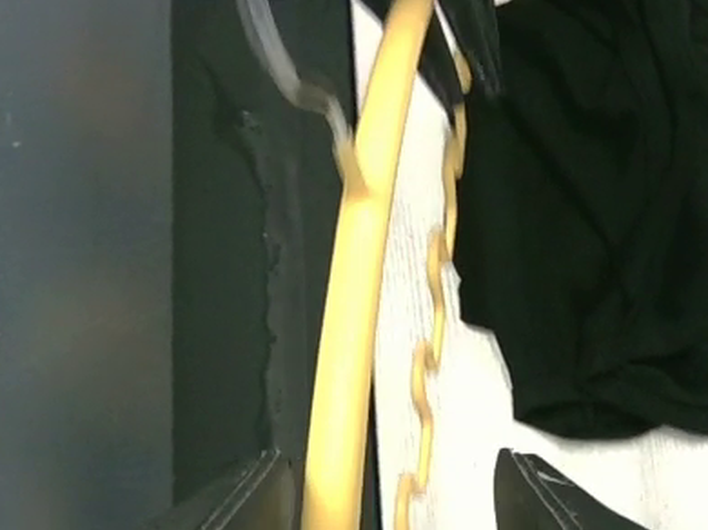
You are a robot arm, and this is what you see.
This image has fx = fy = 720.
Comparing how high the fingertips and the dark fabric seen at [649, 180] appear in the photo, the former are lower.
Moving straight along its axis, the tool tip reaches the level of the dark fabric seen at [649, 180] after 8.3 inches.
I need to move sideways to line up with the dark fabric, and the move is 5.0 inches right.
